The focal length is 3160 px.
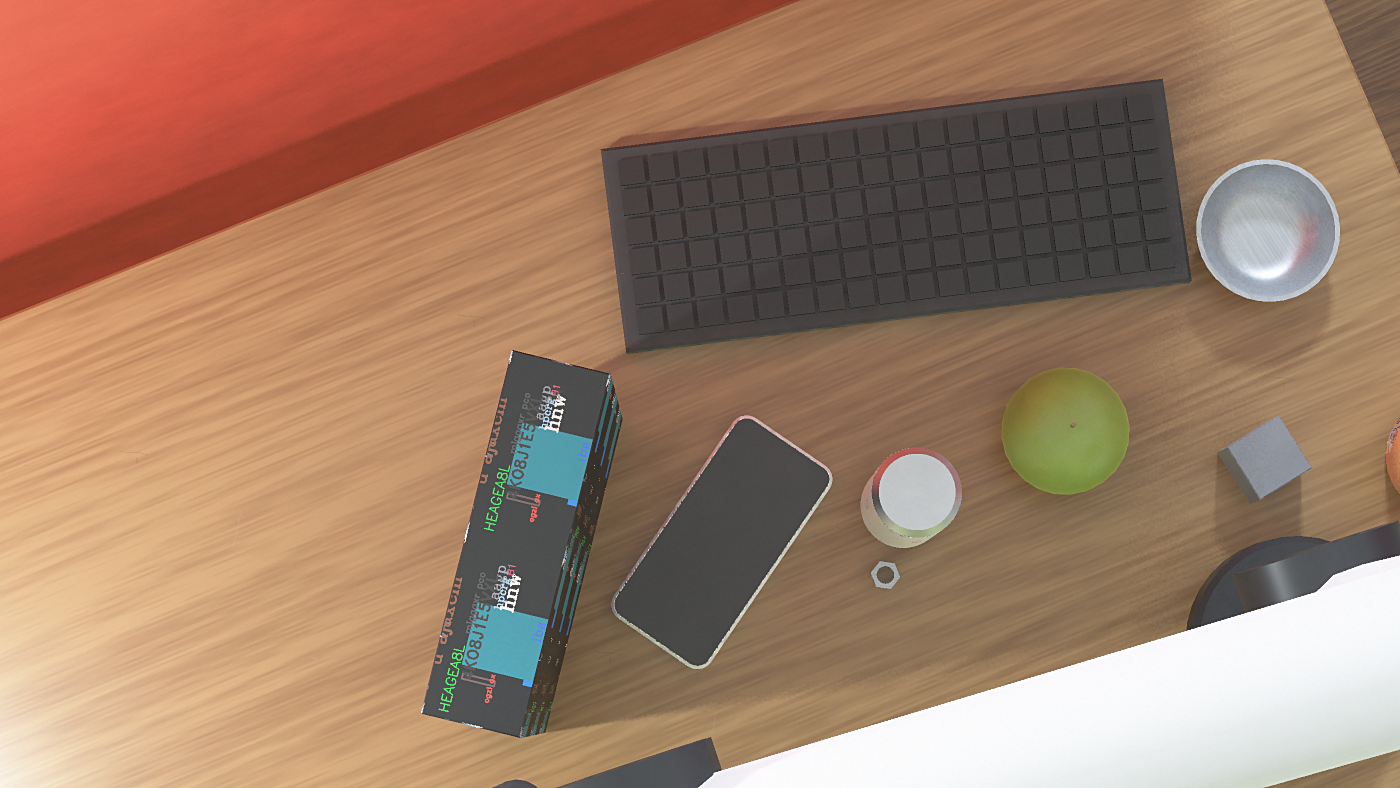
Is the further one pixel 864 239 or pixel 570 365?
pixel 864 239

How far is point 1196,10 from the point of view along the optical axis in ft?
6.61

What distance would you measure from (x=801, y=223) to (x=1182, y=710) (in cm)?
64.9

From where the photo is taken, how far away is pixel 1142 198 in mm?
1987

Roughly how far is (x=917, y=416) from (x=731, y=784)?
53.7 centimetres

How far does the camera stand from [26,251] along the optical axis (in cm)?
215.2

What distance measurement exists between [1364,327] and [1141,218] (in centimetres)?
15.8

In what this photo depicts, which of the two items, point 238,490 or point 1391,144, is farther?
point 1391,144

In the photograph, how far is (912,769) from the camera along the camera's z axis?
1.45 metres

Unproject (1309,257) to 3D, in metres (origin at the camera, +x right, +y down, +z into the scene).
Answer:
(0.383, -0.086, 1.989)

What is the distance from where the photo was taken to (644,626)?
1.97 metres

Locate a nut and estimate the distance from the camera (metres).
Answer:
(892,568), 1.973 metres

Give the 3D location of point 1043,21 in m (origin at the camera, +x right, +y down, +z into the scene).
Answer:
(0.219, -0.237, 2.015)

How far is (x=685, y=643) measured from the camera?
1968 millimetres

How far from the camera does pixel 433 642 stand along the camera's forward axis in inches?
77.81

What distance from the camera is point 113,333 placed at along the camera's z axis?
1995mm

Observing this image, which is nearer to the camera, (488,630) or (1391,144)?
(488,630)

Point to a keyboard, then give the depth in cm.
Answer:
(895, 216), 198.8 cm

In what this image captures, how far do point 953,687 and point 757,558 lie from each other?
0.15 meters
